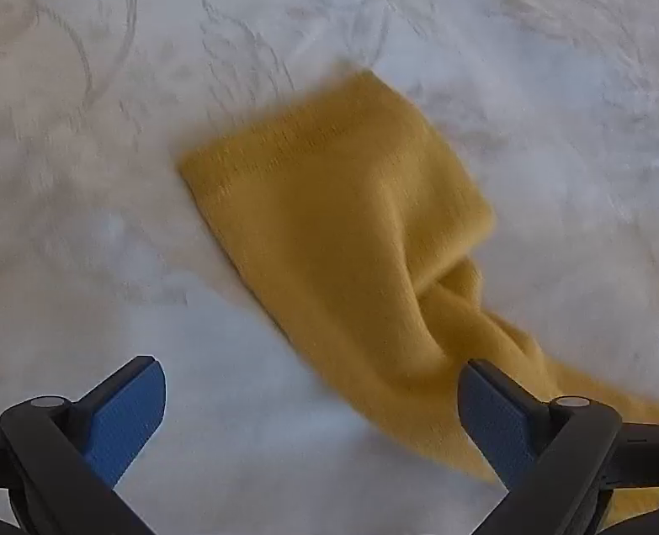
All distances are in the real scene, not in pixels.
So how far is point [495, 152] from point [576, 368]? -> About 9.7 cm.
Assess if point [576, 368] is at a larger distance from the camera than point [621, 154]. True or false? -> False.
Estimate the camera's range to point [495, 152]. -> About 25.8 cm.
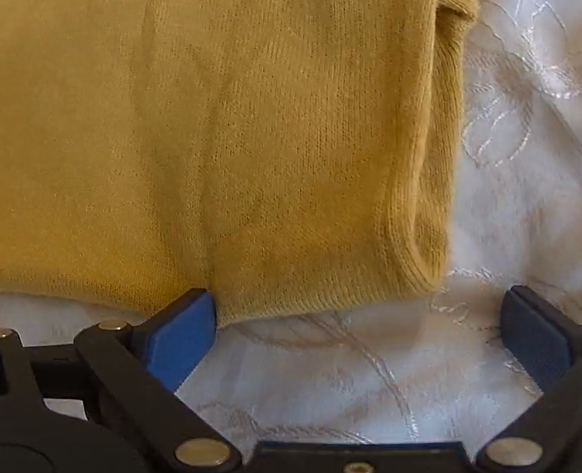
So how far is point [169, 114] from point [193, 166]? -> About 2.4 cm.
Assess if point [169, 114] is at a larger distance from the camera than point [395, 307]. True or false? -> True.
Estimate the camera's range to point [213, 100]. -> About 16.9 cm.
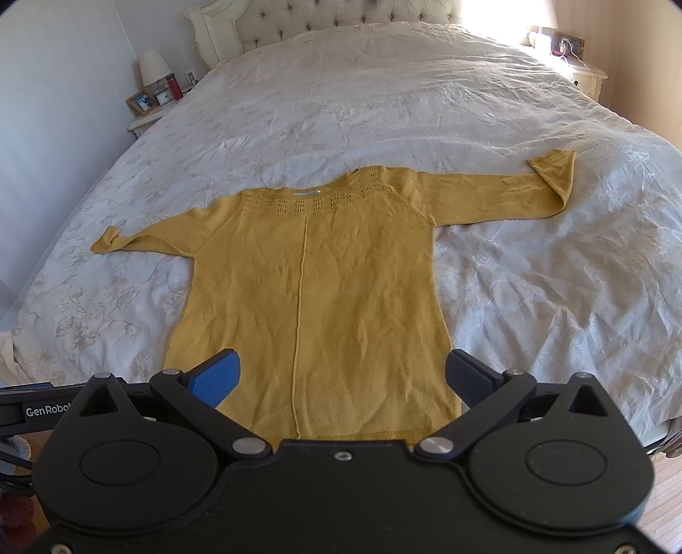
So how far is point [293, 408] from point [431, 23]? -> About 184.3 cm.
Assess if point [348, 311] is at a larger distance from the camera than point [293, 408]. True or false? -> True.
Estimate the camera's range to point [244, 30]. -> About 130.9 cm.
